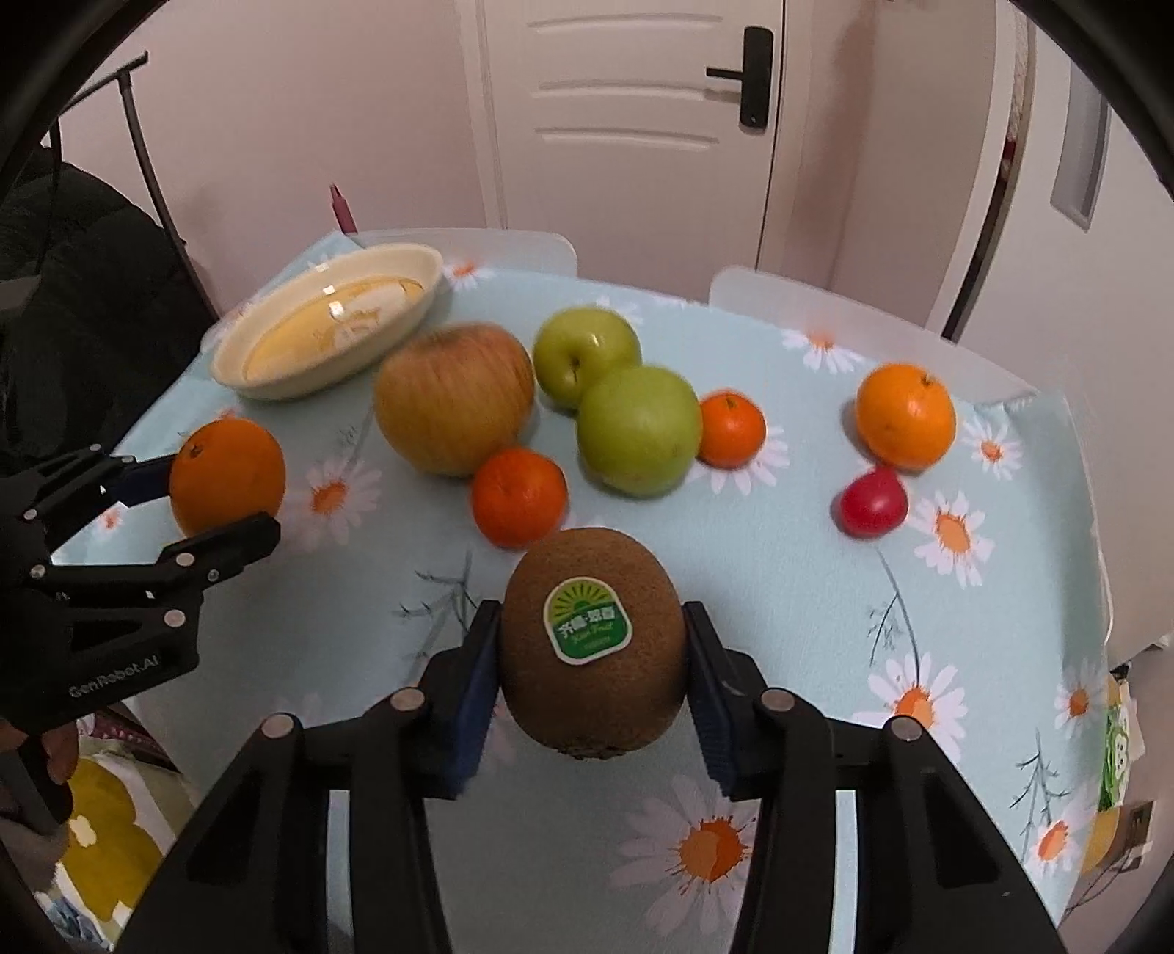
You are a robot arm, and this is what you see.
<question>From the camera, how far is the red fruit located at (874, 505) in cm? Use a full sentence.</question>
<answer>From the lens, the red fruit located at (874, 505) is about 16.7 centimetres away.</answer>
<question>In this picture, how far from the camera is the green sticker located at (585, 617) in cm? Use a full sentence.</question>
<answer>The camera is separated from the green sticker located at (585, 617) by 9.7 centimetres.</answer>
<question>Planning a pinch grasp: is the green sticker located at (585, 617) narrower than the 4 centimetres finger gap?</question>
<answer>Yes.</answer>
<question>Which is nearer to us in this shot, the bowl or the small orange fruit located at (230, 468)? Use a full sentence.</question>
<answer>Of the bowl and the small orange fruit located at (230, 468), the shallower in depth is the small orange fruit.</answer>
